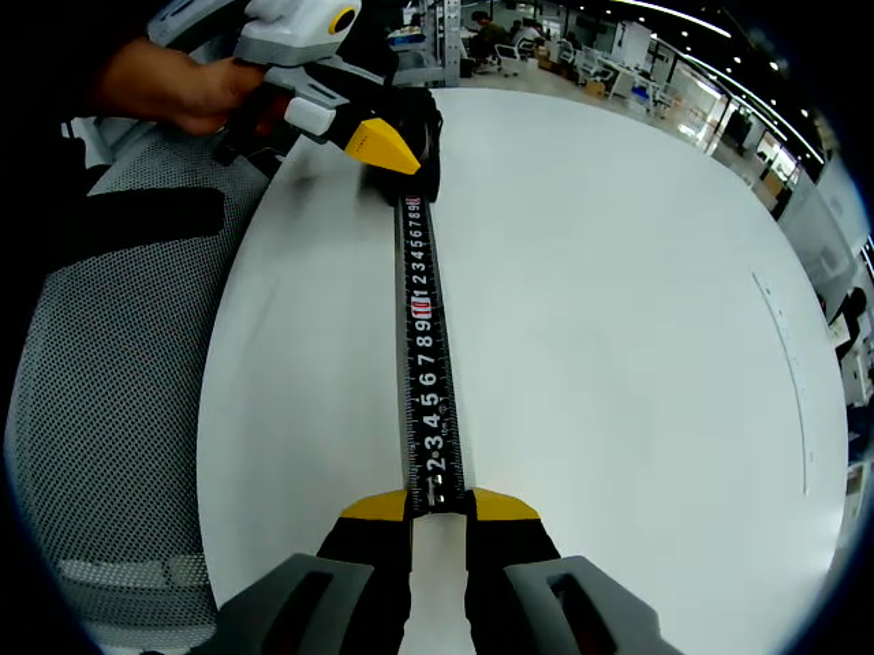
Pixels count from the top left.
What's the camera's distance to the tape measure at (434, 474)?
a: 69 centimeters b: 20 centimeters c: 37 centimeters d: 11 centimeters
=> d
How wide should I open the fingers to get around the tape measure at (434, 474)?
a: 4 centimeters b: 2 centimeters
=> b
